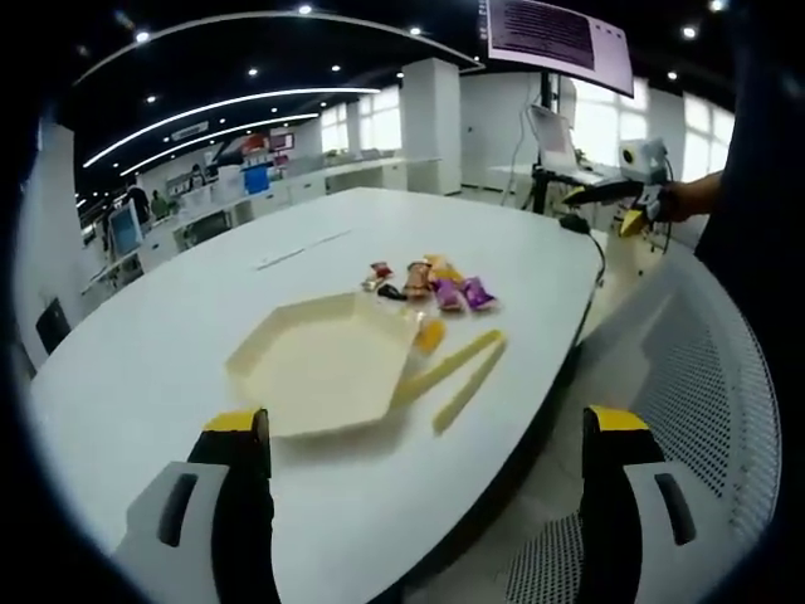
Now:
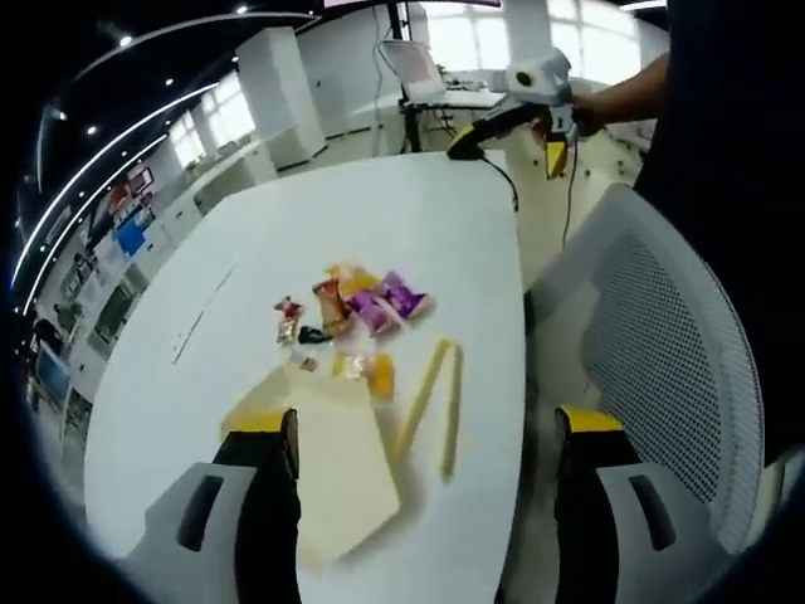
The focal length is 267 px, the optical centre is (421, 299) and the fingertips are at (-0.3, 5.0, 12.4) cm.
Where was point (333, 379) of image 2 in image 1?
[393, 316]
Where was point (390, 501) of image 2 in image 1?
[380, 410]
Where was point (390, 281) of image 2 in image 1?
[473, 280]
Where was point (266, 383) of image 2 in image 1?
[335, 298]
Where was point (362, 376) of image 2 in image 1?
[416, 324]
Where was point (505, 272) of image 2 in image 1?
[569, 310]
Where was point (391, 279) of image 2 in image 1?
[474, 280]
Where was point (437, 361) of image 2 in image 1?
[481, 343]
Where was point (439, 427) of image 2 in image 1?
[454, 389]
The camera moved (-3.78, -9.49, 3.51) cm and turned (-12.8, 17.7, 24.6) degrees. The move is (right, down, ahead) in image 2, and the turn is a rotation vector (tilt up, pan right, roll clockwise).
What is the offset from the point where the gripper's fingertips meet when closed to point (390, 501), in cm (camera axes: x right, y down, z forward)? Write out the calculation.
In image 1: (380, 410)
Lens distortion: too large to triangulate
Estimated depth ≈ 16.5 cm
Right of the camera ≈ -2.5 cm
Down from the camera ≈ 16.0 cm
Offset = (right, down, depth) - fingertips = (-2.5, 16.0, 16.5) - (-0.3, 5.0, 12.4) = (-2.2, 11.0, 4.1) cm
Between the fingers? no
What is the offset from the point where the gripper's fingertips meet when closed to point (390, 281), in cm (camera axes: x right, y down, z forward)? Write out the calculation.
In image 1: (473, 280)
Lens distortion: small
Without the rotation = (473, 280) rotated by (12.8, -17.7, -24.6) degrees = (366, 217)
Parallax in y = 217 - 281 = -64 px
Pixels from centre = 217 - 299 = -82 px
Depth = (focal length × move down - pixels from centre × move ahead) / parallax = (267 × (-9.49) - (-82) × 3.51) / (-64) = (-2533.83 - (-287.82)) / (-64) = -2246.01 / (-64) = 35.1 cm
Right of the camera = (x - centre x) × depth / focal length = (390 - 421) × 35.1 / 267 = -4.1 cm
Down from the camera = (y - centre y) × depth / focal length = (281 - 299) × 35.1 / 267 = -2.4 cm
Offset = (right, down, depth) - fingertips = (-4.1, -2.4, 35.1) - (-0.3, 5.0, 12.4) = (-3.8, -7.4, 22.7) cm
Between the fingers? no
